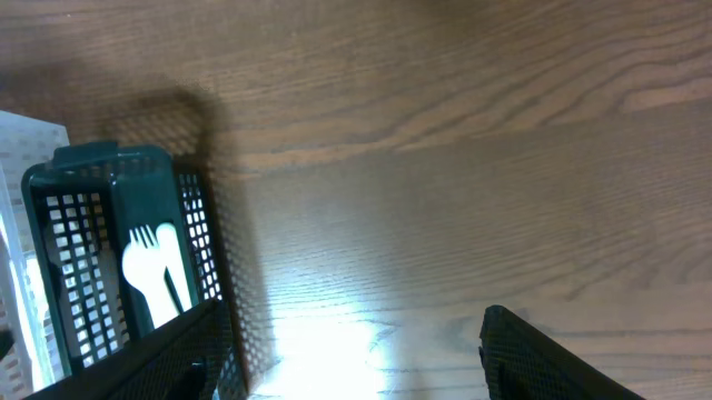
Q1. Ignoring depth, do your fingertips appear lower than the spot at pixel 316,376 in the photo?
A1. no

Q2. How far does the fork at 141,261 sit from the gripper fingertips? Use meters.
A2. around 0.353 meters

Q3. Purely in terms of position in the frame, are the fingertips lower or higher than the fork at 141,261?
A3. lower

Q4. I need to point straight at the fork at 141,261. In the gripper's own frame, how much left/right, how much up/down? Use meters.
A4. 0.220 meters left and 0.142 meters down

